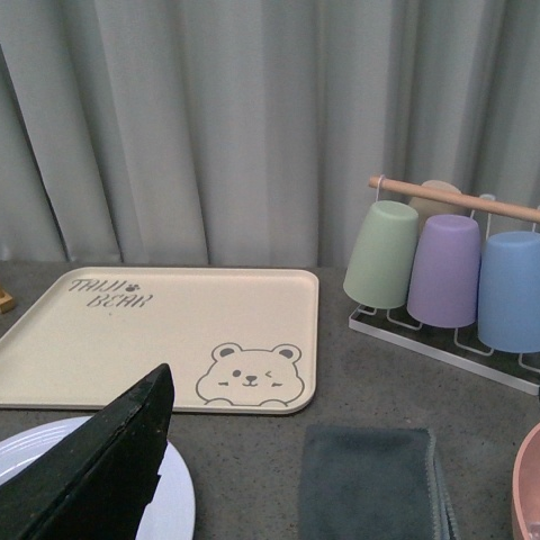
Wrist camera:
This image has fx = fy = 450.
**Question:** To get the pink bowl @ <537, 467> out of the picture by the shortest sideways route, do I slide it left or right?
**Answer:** right

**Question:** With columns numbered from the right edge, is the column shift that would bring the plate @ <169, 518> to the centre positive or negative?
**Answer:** negative

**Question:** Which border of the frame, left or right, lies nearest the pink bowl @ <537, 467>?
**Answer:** right

